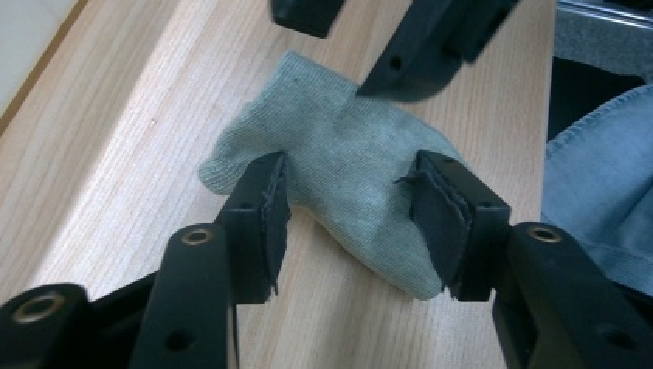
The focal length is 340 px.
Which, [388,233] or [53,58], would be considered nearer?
[388,233]

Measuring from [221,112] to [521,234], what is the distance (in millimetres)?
119

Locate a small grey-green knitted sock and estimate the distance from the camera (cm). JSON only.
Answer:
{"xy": [348, 185], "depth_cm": 10.1}

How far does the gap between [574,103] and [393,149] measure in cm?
22.0

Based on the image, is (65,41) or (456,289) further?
(65,41)

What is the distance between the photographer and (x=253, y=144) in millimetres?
99

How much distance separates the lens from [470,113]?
14.1cm

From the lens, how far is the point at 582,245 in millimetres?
211

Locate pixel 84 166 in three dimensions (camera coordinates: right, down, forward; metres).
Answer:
(-0.097, -0.007, 0.135)

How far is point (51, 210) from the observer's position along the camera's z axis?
12.9 cm

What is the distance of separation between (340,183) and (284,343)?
0.06 meters

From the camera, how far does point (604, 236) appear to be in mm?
204

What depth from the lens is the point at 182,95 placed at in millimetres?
145

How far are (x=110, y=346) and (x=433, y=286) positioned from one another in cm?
8.4

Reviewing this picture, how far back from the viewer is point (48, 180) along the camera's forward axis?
0.436 feet

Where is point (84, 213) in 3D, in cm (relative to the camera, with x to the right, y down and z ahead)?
(-9.3, 1.1, 12.9)

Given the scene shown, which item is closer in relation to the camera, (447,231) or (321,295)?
(447,231)

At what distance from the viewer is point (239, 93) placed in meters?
0.14
